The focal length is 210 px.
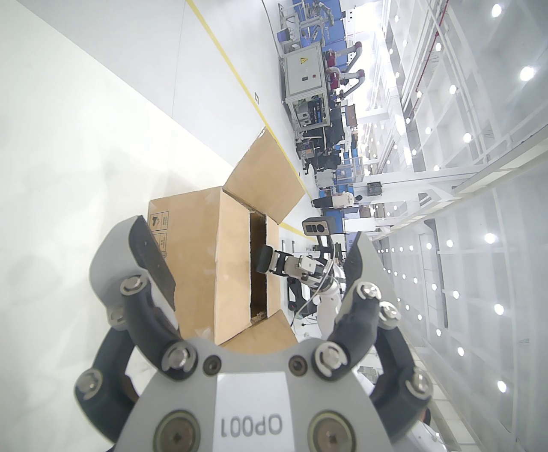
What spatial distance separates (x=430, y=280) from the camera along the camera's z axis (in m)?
6.160

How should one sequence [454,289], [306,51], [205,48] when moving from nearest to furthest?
[205,48] < [306,51] < [454,289]

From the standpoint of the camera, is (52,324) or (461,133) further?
(461,133)

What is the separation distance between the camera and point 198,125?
156.9 centimetres

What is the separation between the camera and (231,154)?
2.039m

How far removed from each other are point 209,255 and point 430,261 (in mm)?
8032

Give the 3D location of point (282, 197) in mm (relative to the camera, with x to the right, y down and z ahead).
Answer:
(50, -57, 462)

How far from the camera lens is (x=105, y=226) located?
12.03 inches

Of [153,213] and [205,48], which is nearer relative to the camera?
[153,213]

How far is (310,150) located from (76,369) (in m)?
6.073

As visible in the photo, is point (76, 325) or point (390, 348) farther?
point (76, 325)

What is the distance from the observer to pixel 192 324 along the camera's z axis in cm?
30.1

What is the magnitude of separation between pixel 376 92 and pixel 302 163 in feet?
11.334

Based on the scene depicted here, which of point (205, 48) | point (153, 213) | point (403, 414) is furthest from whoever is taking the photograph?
point (205, 48)

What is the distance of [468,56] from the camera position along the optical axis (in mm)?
3321

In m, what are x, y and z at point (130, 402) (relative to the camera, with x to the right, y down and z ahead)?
(-0.041, 0.057, 0.061)

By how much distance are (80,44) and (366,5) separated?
24.483 feet

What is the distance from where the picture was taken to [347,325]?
72 millimetres

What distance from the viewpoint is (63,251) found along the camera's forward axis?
0.252 metres

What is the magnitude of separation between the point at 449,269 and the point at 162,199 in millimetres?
7580

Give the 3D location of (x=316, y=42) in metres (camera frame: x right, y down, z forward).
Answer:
(1.177, -3.789, 4.098)

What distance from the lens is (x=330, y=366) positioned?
0.056 metres

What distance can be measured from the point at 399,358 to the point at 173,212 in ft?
1.153
